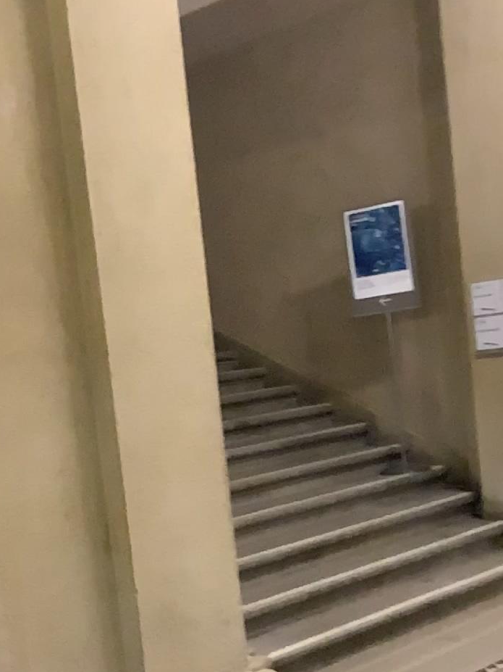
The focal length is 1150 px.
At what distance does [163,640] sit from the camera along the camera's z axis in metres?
4.22

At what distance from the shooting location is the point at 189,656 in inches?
169

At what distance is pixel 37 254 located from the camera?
4034mm

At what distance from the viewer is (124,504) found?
415cm

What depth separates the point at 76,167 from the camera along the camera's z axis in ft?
13.7

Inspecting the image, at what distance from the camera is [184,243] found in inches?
175

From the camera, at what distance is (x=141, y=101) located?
4274 millimetres

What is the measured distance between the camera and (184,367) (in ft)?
14.4

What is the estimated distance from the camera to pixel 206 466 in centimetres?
443
